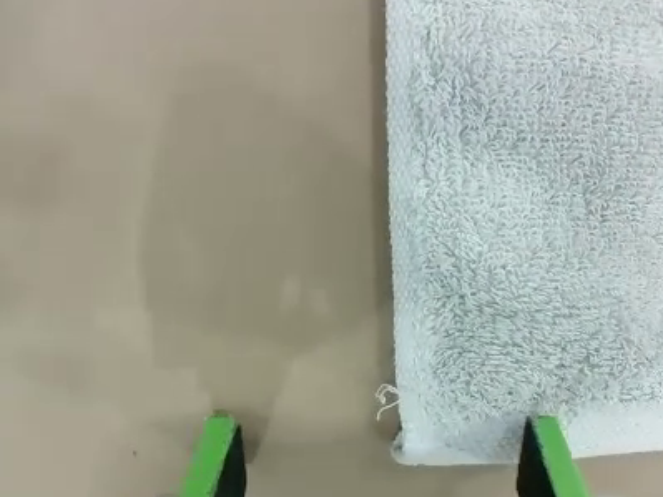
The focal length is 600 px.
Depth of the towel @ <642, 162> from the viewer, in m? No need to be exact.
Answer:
0.12 m
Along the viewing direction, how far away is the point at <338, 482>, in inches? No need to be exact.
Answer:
6 in
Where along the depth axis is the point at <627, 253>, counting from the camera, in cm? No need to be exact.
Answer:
13 cm
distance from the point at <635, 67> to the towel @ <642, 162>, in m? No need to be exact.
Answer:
0.02 m
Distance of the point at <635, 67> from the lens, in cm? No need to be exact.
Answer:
12 cm
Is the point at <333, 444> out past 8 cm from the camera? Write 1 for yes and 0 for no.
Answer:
1
